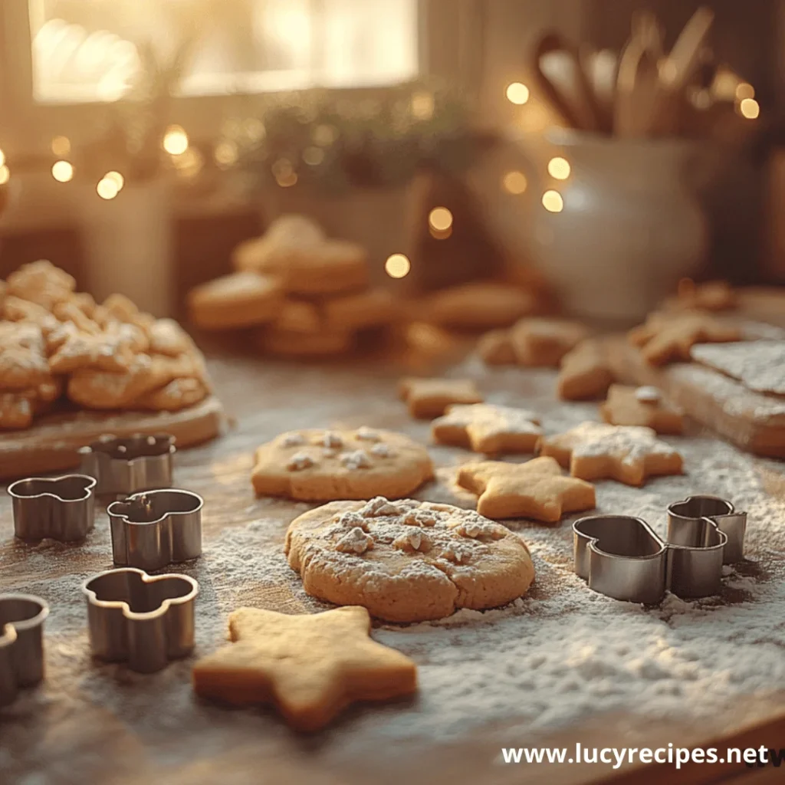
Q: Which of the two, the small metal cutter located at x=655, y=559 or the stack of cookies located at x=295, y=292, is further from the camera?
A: The stack of cookies is the more distant one.
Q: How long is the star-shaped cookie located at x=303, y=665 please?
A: 68 mm or so.
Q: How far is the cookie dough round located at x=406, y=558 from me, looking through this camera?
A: Maybe 599 mm.
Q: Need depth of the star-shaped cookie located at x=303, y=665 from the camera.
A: The star-shaped cookie located at x=303, y=665 sits about 535 mm away.
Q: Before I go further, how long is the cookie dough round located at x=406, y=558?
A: I make the cookie dough round located at x=406, y=558 about 87 mm.
